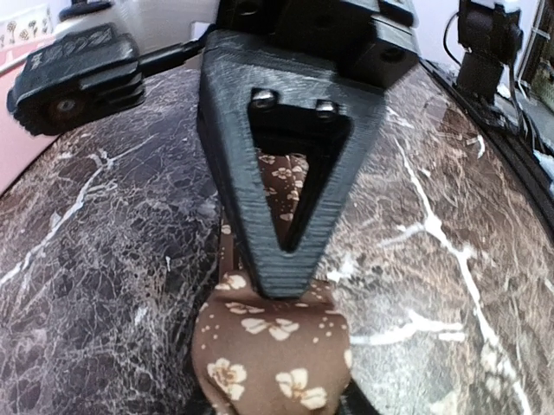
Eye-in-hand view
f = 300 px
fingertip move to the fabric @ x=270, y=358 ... 0 inches left; 1 inch up; 1 inch back.
